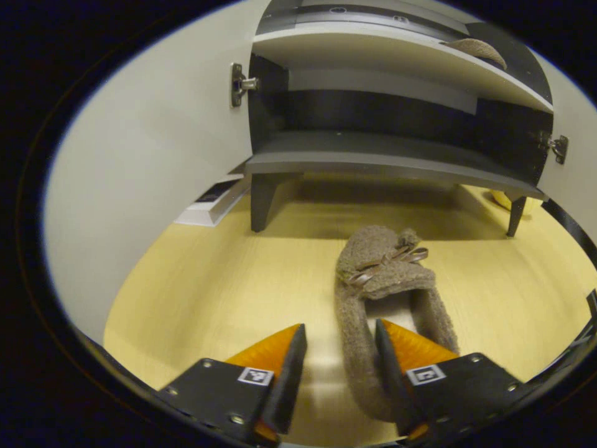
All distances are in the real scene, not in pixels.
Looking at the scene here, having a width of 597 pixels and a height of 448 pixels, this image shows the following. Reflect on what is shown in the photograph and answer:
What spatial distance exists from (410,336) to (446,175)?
20.2 centimetres

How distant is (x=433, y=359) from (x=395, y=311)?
11.1 centimetres

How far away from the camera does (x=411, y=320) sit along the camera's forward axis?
0.153m

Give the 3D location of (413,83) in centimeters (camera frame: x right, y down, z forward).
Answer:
(23.1, -36.4, 28.0)

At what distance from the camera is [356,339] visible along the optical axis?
12.2cm

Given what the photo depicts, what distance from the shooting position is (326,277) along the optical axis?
232mm

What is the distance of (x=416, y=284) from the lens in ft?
0.426

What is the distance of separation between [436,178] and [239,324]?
297 mm

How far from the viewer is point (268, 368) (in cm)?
8.1

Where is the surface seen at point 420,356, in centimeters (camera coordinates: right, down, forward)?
(6.1, 8.3, 6.9)

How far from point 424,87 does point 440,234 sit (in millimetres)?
380

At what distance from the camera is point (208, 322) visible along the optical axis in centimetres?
19.2

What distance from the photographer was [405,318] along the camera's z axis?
158 mm

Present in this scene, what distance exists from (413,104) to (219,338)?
58.7 cm

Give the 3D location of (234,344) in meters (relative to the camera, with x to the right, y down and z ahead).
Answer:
(-0.076, 0.142, 0.168)

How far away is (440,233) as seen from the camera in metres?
0.265

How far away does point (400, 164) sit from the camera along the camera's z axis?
193mm
